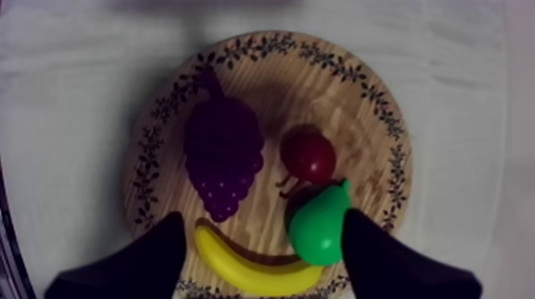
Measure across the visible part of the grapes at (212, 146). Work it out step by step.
True size ≈ 6.3 cm
Endpoints: (183, 146), (263, 146)
Size in the image = 263 − 183 = 80 px
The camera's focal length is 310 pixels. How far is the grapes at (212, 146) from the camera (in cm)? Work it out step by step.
Distance from the camera = focal length × true size / size in the image = 310 × 6.3 / 80 = 24.4 cm
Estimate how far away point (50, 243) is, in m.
0.244
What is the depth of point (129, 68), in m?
0.244
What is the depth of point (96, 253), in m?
0.260
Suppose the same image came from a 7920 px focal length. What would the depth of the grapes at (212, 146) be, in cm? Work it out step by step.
Distance from the camera = focal length × true size / size in the image = 7920 × 6.3 / 80 = 623.7 cm
